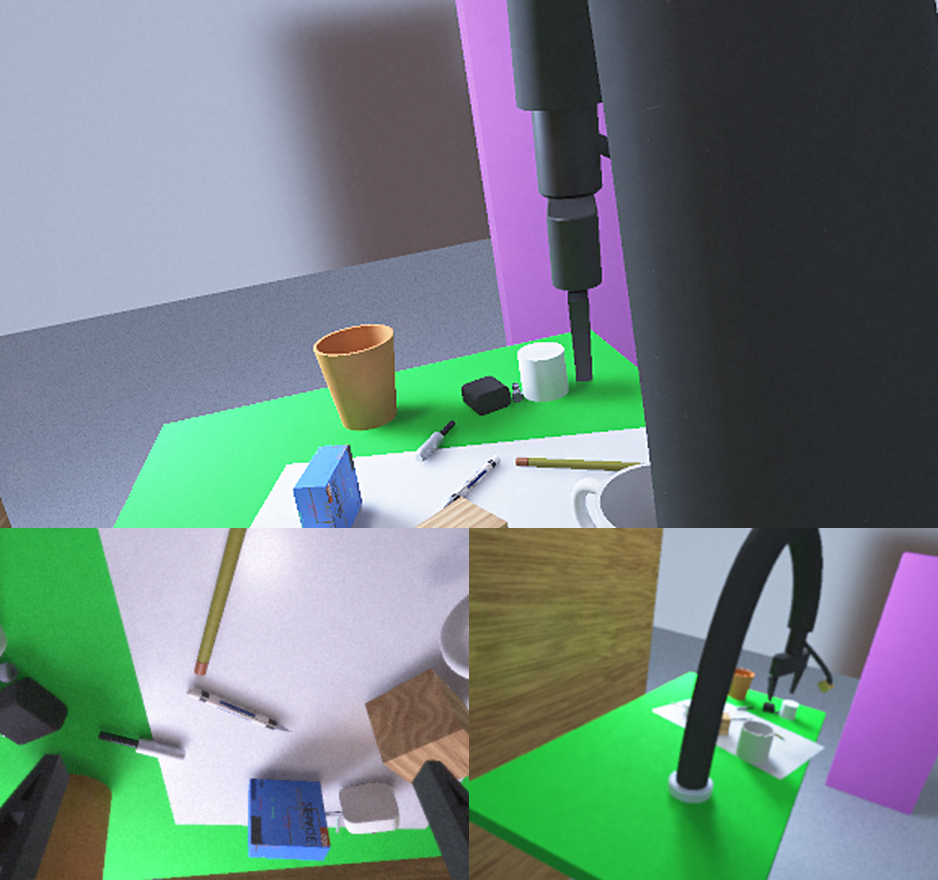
- How far is the plug at x=147, y=746 from where the picture was taken?
A: 5.5 in
B: 8.0 in
C: 11.6 in
- C: 11.6 in
- How far is the box at x=287, y=820 from where the picture was taken?
A: 12.6 in
B: 27.7 in
- A: 12.6 in
- How far is the cube at x=427, y=728 from where the picture was taken?
A: 8.9 in
B: 5.5 in
C: 14.4 in
- A: 8.9 in
- How far is point x=100, y=858 from where the picture was taken?
A: 12.7 in
B: 53.6 in
C: 6.2 in
D: 26.1 in
- A: 12.7 in
